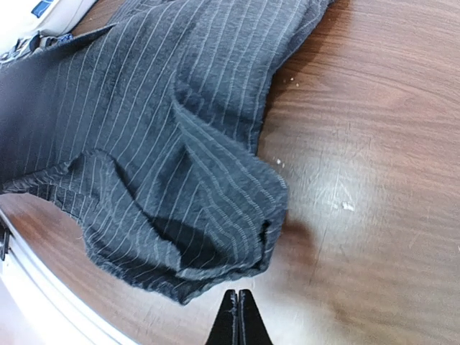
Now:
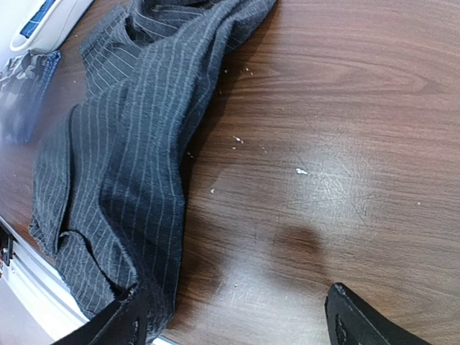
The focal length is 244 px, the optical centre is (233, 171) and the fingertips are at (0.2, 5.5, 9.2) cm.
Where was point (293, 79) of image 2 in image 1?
[345, 98]
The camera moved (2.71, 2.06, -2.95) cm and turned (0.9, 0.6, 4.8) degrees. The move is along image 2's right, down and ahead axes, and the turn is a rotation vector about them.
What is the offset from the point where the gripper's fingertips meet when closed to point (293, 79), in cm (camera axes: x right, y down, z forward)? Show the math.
Match in image 1: (345, 98)
Lens distortion: too large to triangulate
Depth by eye: about 20.4 cm
Right of the camera: about 5.4 cm
Down from the camera: about -8.2 cm
Offset = (right, down, depth) - fingertips = (5.4, -8.2, 20.4) - (0.2, 5.5, 9.2) = (5.2, -13.7, 11.2) cm
If I closed now, would that point be between the fingertips? no
